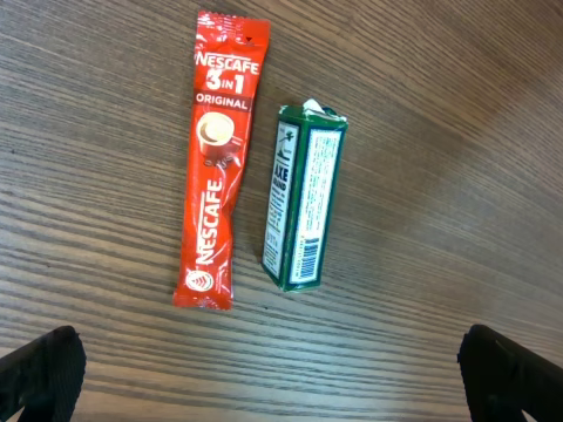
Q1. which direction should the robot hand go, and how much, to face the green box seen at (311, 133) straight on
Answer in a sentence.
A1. Move 18 millimeters to the right and 26 millimeters up to align with the green box seen at (311, 133).

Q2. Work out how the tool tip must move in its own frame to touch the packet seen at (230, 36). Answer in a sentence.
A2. Travel 21 millimeters to the left, 68 millimeters up and 128 millimeters forward.

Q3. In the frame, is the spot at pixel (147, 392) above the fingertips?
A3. No.

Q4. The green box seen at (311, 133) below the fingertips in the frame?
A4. No.

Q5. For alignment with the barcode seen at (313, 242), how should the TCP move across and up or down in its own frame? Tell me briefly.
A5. It's 21 millimeters to the right and 33 millimeters down.

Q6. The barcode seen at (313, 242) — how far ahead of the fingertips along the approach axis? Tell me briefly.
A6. 107 millimeters from the fingertips.

